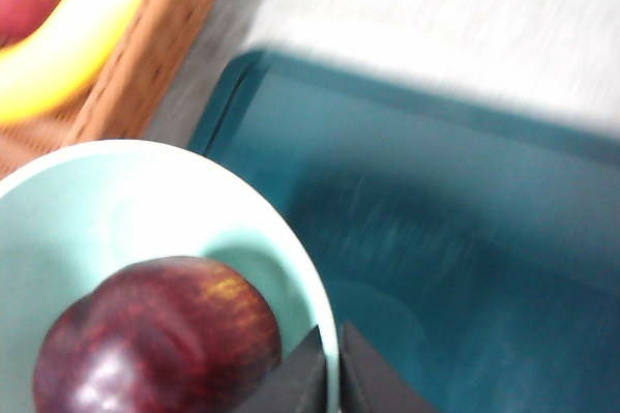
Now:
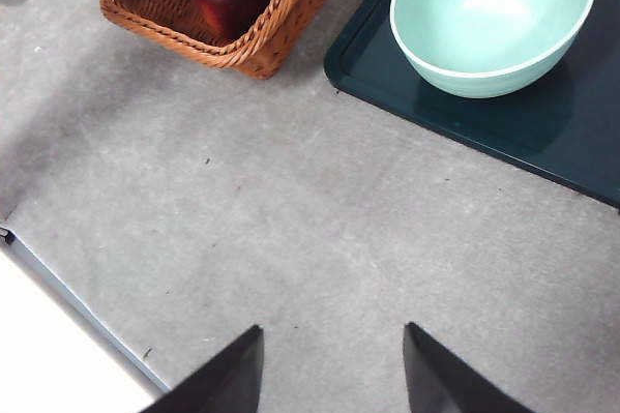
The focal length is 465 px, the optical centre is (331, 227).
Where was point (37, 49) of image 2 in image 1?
out of view
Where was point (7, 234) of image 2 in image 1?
out of view
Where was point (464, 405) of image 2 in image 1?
on the gripper
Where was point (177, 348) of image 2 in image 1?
out of view
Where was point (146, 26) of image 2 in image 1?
out of view
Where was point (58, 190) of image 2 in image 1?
out of view
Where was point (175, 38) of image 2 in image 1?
out of view
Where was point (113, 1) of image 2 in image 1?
out of view
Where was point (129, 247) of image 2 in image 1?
out of view
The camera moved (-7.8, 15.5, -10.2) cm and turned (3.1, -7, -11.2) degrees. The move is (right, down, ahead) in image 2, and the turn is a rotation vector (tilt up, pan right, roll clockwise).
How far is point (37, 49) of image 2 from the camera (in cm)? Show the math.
Match in image 1: out of view, so can't triangulate
Depth by eye: about 51.8 cm
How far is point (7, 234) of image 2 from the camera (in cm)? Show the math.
Match in image 1: out of view, so can't triangulate
Depth by eye: about 43.7 cm
